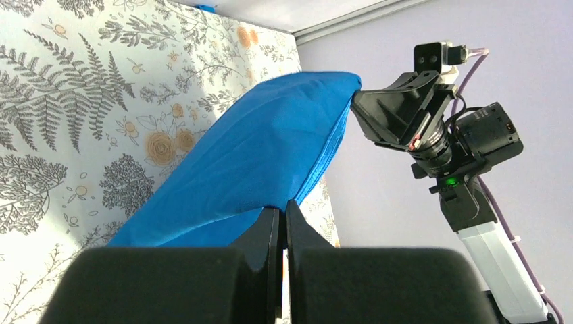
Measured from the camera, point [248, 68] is 52cm away.
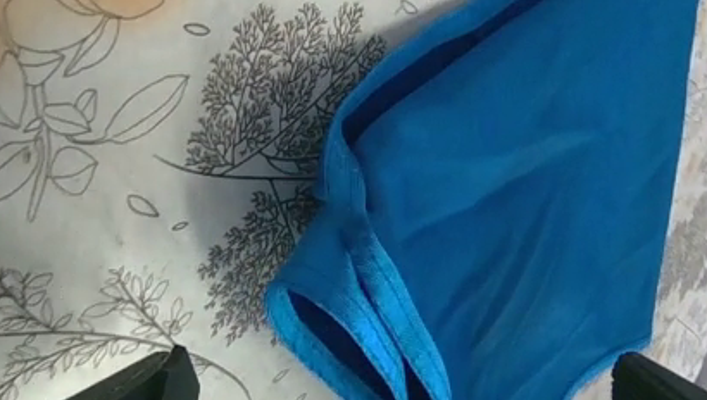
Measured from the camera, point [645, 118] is 32cm away.
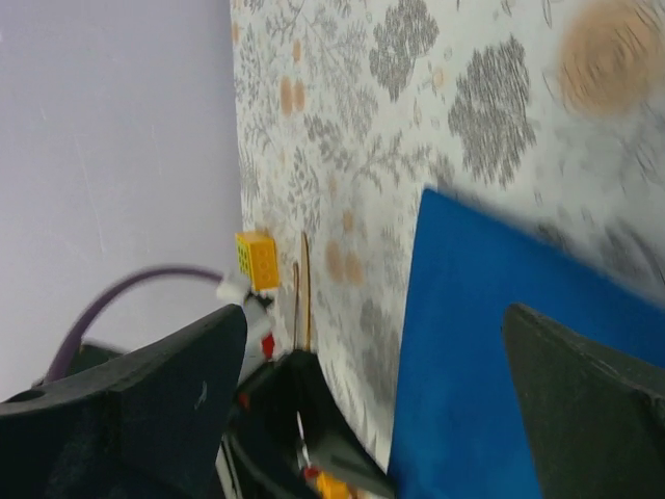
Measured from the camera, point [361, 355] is 38cm away.
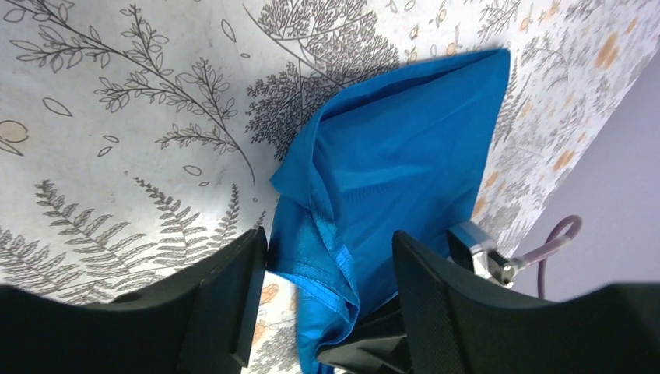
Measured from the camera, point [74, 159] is 12cm away.
